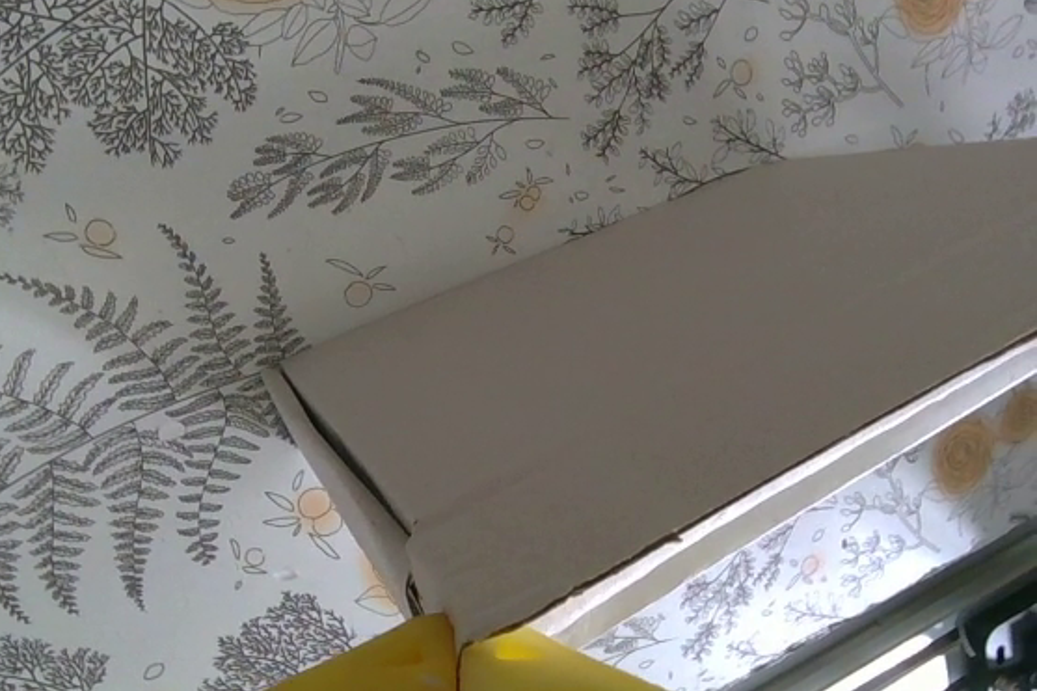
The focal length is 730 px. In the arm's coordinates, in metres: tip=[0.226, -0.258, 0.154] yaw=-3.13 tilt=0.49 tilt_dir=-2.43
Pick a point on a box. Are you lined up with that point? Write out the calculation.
Box: pixel (563, 433)
Going straight down, the gripper lands at: (286, 441)
Error right in the image ≈ 0.028 m
Error up in the image ≈ 0.022 m
Image right, in the arm's axes = (cos(yaw), sin(yaw)) = (cos(-3.13), sin(-3.13)) = (-1.000, -0.012)
Image up, in the arm's axes = (-sin(yaw), cos(yaw)) = (0.012, -1.000)
Move = error right · image right + error up · image up = 0.028 · (-1.000, -0.012) + 0.022 · (0.012, -1.000) = (-0.028, -0.022) m
New position = tip + move = (0.226, -0.258) + (-0.028, -0.022) = (0.198, -0.280) m
Distance to move = √((-0.028)² + (-0.022)²) = 0.036 m
Lined up (within 0.02 m)? 0.036 ≥ 0.02, so no
